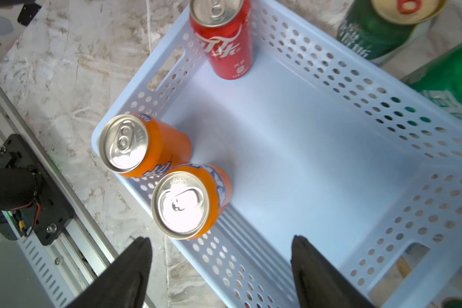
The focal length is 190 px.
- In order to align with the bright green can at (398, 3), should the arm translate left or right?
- Right, judging by the image.
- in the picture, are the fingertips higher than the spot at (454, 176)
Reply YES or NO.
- NO.
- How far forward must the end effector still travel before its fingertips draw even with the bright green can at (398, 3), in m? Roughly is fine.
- Still 0.12m.
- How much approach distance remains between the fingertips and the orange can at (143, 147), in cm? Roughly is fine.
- Around 10cm forward.
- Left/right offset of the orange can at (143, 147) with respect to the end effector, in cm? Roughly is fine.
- I'd say 8cm to the left.
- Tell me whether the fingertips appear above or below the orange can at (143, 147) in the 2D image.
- The fingertips appear below the orange can at (143, 147) in the 2D image.
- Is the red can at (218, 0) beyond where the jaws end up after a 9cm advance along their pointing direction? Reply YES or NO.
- YES.
